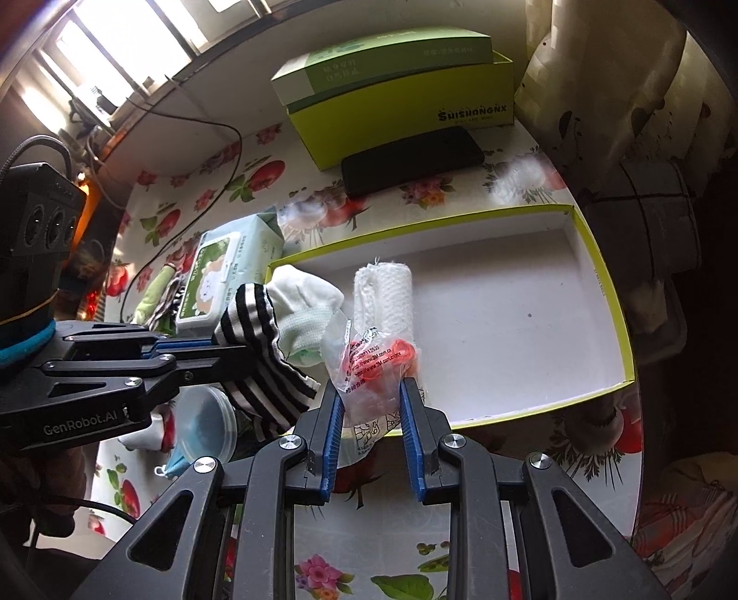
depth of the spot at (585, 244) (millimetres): 178
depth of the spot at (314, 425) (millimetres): 90
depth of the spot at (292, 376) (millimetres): 148
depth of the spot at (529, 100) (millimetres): 251
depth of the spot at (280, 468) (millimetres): 68
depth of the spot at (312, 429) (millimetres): 88
